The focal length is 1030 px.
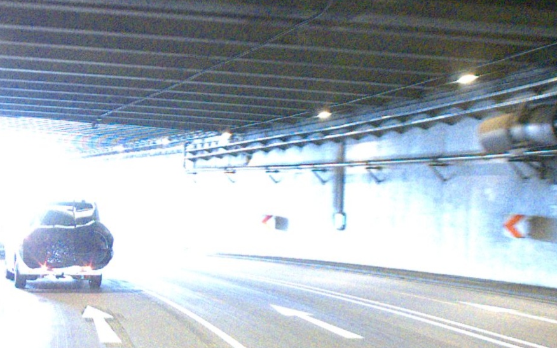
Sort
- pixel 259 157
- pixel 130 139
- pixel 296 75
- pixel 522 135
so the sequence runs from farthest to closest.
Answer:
pixel 130 139
pixel 259 157
pixel 296 75
pixel 522 135

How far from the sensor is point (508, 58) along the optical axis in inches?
863

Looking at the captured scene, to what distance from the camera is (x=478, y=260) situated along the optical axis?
85.0ft

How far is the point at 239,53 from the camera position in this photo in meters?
23.1

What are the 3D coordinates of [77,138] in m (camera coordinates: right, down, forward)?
(-9.68, -1.63, 48.98)

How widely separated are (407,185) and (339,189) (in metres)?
4.67

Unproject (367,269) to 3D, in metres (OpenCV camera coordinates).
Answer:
(2.44, 2.52, 28.62)

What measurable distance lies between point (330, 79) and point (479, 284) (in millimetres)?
6492

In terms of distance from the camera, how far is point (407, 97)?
2941 centimetres

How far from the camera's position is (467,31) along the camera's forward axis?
1984 centimetres

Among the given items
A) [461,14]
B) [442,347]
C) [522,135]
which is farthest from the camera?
[522,135]

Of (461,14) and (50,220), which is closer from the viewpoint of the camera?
(461,14)

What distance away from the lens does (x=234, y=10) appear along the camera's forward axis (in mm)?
17672

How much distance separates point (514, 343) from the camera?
1274 cm

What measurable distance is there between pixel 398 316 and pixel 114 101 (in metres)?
18.8

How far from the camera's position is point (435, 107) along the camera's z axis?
2776 centimetres

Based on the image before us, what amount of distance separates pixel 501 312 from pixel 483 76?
29.9ft

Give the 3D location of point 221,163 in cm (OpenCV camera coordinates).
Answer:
(-244, -41, 4377)

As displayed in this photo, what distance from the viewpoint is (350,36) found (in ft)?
70.8

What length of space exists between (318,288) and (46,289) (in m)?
5.80

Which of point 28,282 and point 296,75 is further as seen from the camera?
point 296,75

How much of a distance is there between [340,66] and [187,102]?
8908 mm

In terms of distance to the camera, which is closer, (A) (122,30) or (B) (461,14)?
(B) (461,14)
